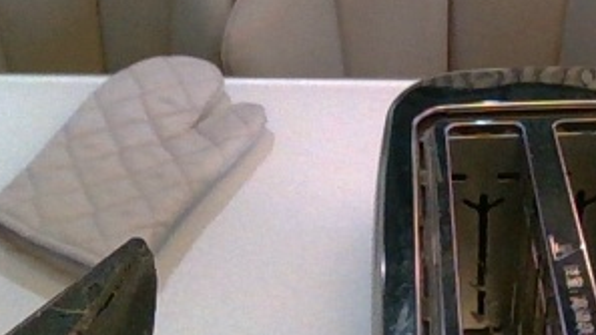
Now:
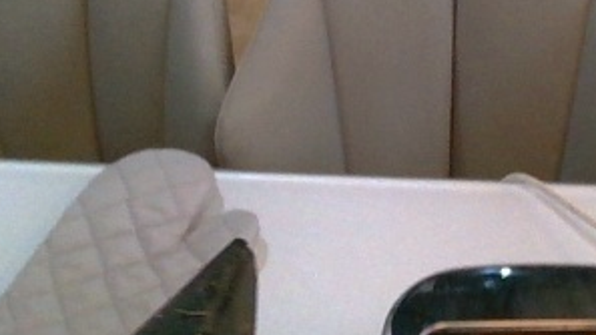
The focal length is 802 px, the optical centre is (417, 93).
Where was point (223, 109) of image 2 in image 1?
[229, 25]
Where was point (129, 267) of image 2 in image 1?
[143, 147]
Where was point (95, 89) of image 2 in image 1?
[103, 27]
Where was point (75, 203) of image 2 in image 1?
[90, 98]
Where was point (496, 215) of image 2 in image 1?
hidden
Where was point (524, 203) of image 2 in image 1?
hidden
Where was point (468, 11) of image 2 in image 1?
out of view
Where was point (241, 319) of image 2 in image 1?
on the gripper
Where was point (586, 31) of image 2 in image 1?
out of view
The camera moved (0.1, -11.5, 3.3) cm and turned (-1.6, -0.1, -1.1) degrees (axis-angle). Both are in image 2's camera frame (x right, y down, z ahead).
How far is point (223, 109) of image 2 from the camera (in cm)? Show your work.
In image 1: (229, 25)
Lens distortion: small
Corrected for the turn = (229, 25) rotated by (1.6, 0.1, 1.1) degrees = (232, -1)
Disparity in y = -1 - 109 = -110 px
Pixels from centre = -1 - 93 = -94 px
Depth = (focal length * move down - pixels from centre * move ahead) / disparity = (802 * (-11.5) - (-94) * 3.3) / (-110) = (-9223 - (-310.2)) / (-110) = -8912.8 / (-110) = 81.0 cm
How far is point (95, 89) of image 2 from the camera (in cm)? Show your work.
In image 1: (103, 27)
Lens distortion: small
Corrected for the turn = (103, 27) rotated by (1.6, 0.1, 1.1) degrees = (105, -2)
Disparity in y = -2 - 89 = -91 px
Pixels from centre = -2 - 93 = -95 px
Depth = (focal length * move down - pixels from centre * move ahead) / disparity = (802 * (-11.5) - (-95) * 3.3) / (-91) = (-9223 - (-313.5)) / (-91) = -8909.5 / (-91) = 97.9 cm
